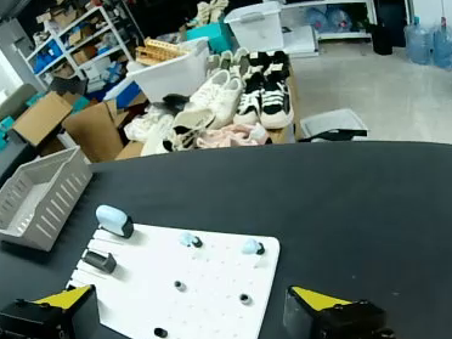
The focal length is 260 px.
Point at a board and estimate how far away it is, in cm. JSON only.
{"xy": [187, 305], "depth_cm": 26.9}
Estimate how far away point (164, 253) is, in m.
0.333
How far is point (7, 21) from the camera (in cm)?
315.1
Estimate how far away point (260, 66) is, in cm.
103.3
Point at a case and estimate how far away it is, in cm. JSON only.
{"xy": [112, 220], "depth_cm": 34.3}
